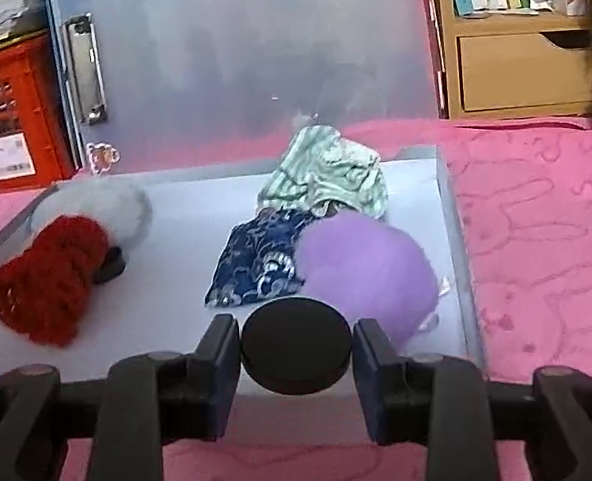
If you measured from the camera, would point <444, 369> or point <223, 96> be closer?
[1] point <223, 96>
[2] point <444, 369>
[2] point <444, 369>
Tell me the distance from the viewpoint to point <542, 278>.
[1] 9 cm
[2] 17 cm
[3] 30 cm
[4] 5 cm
[3] 30 cm
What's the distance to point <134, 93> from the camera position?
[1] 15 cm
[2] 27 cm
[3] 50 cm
[3] 50 cm
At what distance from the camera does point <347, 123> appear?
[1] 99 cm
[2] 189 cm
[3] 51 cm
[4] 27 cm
[3] 51 cm
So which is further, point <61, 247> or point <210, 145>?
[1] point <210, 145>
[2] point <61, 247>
[1] point <210, 145>
